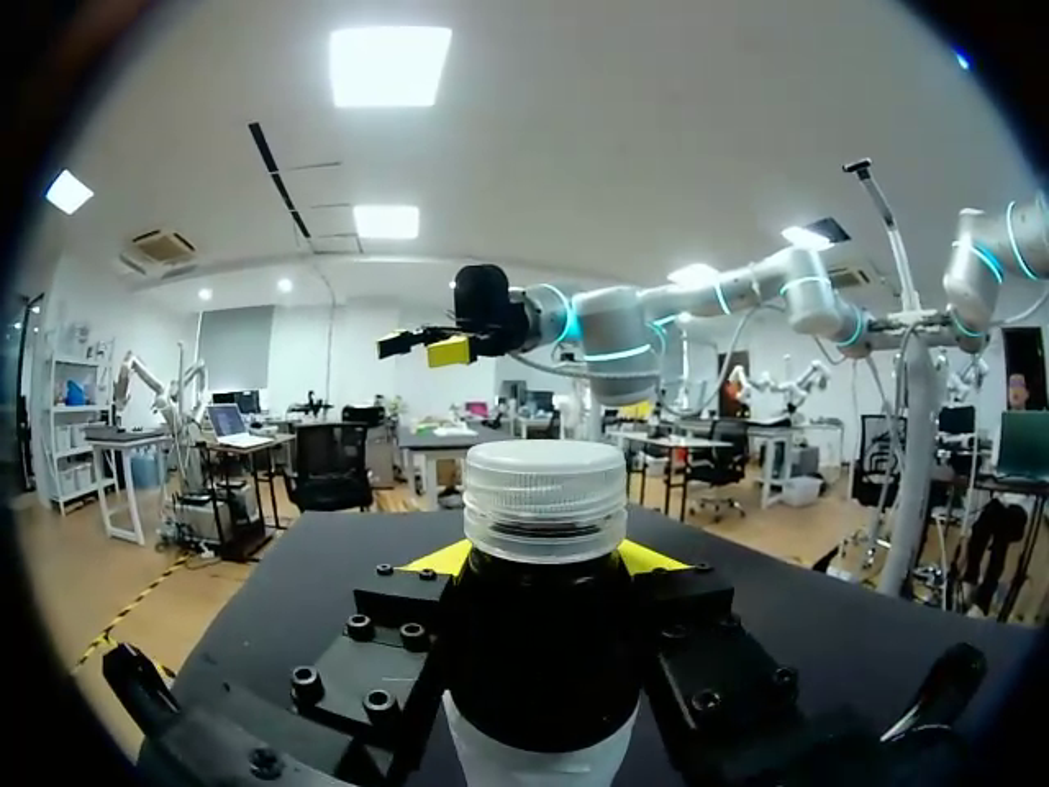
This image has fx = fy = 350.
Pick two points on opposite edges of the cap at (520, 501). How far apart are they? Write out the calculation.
Actual span ≈ 4.3 cm
Endpoints: (464, 501), (625, 501)
Span in the image = 625 − 464 = 161 px
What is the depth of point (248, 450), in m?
1.401
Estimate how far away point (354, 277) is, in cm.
341.8
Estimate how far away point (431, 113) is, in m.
1.318
